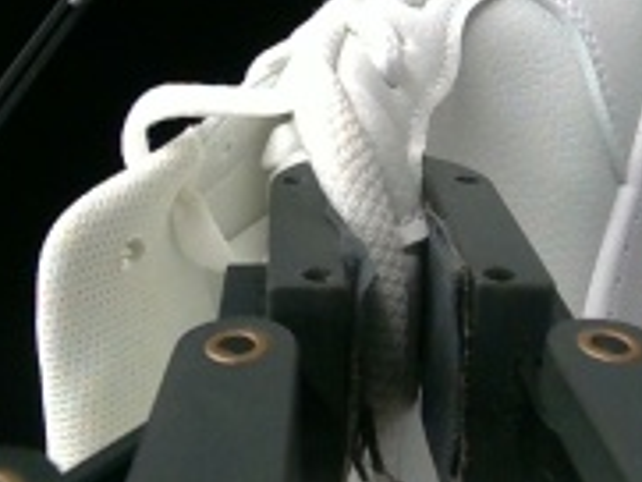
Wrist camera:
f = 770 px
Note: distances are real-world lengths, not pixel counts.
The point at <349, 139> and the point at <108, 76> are 116 cm apart.
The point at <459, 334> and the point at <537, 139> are 7 cm apart.
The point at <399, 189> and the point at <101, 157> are 114 cm apart.
